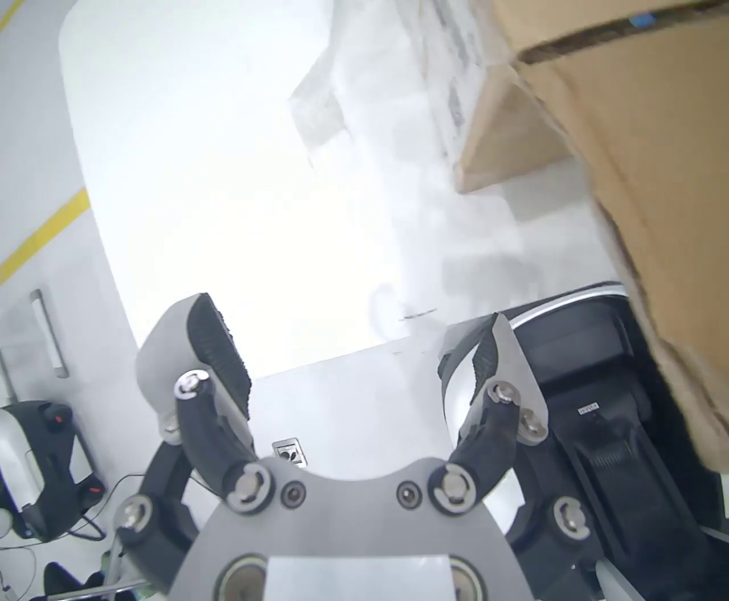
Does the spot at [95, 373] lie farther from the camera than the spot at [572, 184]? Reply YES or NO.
YES.
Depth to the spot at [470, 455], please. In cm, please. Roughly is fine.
6 centimetres.
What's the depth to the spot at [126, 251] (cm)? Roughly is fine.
34 centimetres.
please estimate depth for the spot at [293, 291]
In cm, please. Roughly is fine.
29 centimetres.
